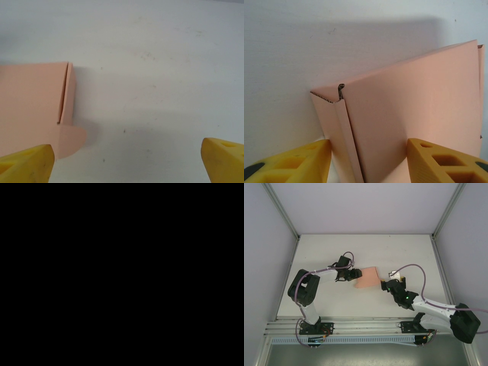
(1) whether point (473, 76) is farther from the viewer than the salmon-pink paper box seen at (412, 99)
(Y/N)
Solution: Y
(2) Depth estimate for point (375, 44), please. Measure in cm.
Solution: 11.6 cm
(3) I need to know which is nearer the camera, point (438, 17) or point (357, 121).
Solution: Point (357, 121)
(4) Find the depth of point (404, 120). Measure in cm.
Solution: 8.9 cm
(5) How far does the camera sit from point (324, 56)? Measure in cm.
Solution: 9.4 cm
